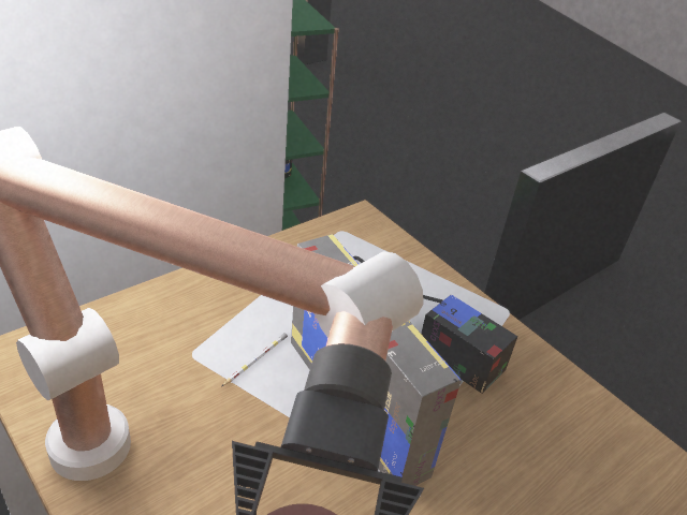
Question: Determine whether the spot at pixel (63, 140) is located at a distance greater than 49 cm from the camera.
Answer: yes

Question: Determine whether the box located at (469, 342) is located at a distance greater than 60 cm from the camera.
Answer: yes

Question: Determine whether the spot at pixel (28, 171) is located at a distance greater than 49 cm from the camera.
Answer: yes

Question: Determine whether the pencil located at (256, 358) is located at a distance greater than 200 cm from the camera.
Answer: no

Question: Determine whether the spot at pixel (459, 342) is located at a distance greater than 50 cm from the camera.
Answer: yes

